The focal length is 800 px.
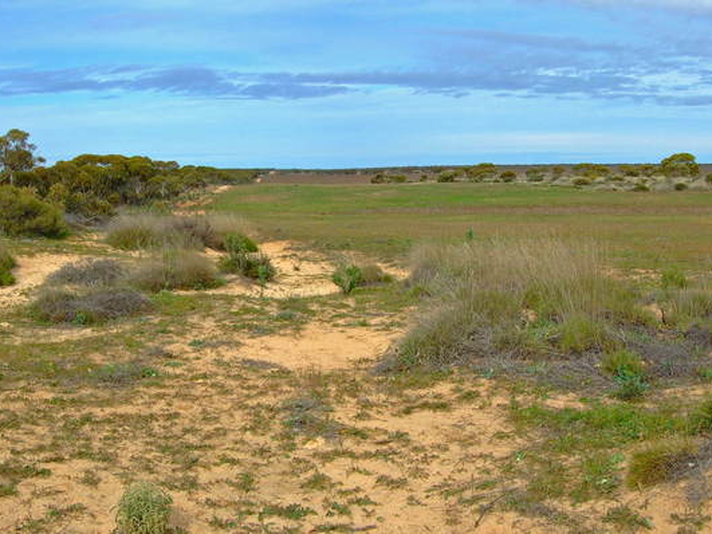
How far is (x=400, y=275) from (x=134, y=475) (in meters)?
12.0

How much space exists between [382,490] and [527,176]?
69.2 meters

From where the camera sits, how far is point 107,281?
49.3 feet

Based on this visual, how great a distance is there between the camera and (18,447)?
21.0ft

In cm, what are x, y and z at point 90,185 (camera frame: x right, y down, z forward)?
(-1171, -358, 3484)

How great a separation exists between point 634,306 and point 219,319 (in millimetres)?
6100

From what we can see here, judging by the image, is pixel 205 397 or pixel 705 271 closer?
pixel 205 397

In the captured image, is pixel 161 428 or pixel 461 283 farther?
pixel 461 283

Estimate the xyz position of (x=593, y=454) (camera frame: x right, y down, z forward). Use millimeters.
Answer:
(1785, 1409, 6056)

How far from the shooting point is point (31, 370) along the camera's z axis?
8.82 m

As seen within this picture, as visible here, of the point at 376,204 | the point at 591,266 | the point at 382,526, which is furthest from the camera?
the point at 376,204

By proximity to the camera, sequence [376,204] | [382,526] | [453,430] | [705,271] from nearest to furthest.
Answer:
[382,526] < [453,430] < [705,271] < [376,204]

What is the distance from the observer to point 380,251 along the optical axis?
21589 mm

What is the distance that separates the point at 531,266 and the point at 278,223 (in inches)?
919

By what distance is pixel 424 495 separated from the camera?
5793mm

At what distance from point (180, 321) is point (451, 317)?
4.63 meters

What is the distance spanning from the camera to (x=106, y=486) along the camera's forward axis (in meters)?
5.83

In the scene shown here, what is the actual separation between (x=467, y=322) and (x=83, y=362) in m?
4.58

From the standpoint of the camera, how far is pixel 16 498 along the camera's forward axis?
17.9ft

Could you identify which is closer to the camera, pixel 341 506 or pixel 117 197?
pixel 341 506

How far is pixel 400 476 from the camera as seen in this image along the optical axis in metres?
6.16

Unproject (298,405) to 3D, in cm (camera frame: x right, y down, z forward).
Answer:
(-58, 139, 796)

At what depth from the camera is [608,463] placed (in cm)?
574
